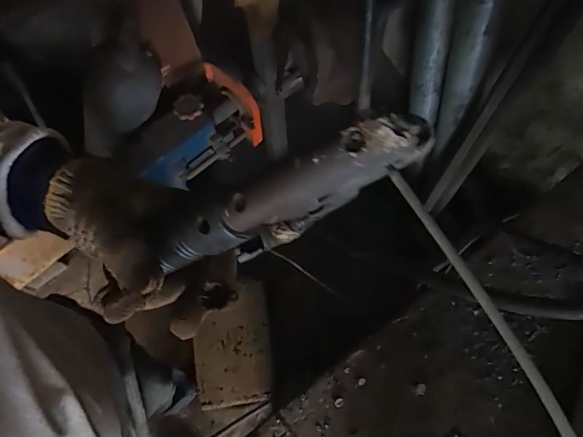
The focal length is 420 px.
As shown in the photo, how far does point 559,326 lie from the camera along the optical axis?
33.4 cm

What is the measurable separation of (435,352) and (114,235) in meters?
0.253

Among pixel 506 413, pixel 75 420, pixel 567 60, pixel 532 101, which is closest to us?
pixel 75 420

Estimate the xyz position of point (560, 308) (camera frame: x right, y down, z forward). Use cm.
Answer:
(17.9, 6.0, 27.7)

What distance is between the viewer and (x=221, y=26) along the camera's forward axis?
3.638 feet

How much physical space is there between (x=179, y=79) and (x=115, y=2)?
0.236m

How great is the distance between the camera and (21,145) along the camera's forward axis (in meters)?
0.297

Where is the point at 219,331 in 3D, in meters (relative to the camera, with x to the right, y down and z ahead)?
(-0.185, 0.290, 1.073)

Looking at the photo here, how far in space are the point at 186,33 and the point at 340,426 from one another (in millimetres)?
827

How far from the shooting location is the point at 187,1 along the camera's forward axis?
101.6cm

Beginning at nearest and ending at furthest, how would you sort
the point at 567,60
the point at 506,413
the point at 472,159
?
the point at 506,413, the point at 567,60, the point at 472,159

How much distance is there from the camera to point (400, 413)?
313mm

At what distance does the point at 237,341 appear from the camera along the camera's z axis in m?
1.064

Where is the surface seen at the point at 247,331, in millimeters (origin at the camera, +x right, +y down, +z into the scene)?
(-113, 290, 1071)

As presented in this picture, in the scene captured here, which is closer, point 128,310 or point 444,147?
point 128,310

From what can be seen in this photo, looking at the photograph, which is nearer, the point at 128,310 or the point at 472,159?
the point at 128,310

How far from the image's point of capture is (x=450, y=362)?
1.070ft

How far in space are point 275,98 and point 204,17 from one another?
296mm

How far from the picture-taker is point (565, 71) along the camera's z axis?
2.607 ft

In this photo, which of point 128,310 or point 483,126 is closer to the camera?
point 128,310

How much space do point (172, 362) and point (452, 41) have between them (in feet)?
3.204

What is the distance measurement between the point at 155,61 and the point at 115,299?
75.9 centimetres

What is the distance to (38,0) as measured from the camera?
0.870 metres
